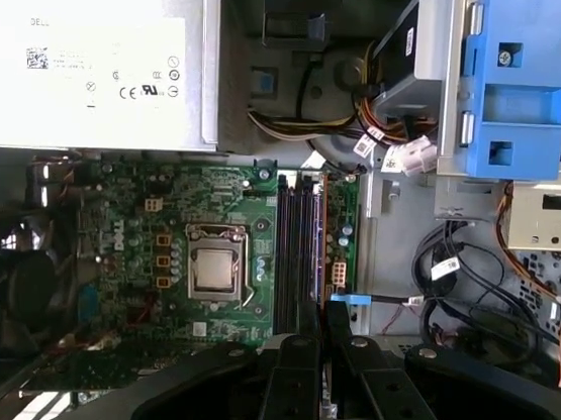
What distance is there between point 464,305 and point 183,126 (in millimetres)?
292

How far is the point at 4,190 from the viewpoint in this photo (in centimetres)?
25.4

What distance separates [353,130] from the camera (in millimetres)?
325

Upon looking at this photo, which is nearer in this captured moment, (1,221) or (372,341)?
(372,341)

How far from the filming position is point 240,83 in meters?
0.268

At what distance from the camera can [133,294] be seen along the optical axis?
35.2 centimetres

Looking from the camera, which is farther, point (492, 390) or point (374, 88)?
point (374, 88)

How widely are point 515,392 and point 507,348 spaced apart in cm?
26.7

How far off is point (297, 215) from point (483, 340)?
187mm

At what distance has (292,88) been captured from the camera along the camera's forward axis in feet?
1.100

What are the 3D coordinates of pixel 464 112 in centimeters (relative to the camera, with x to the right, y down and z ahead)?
(8.6, -4.5, 18.3)

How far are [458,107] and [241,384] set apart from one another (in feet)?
0.506

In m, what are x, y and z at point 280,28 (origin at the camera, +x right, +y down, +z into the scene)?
(0.000, -0.087, 0.191)

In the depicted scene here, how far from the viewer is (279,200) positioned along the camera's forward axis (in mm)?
331

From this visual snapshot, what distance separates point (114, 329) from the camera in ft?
1.170

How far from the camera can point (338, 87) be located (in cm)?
33.5

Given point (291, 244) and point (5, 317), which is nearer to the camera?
point (5, 317)

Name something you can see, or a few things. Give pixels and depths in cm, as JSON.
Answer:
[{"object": "blue plastic bracket", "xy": [517, 73], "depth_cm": 17.3}, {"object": "grey metal power-supply box", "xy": [88, 62], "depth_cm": 18.9}, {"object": "green motherboard", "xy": [118, 214], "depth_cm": 34.4}]
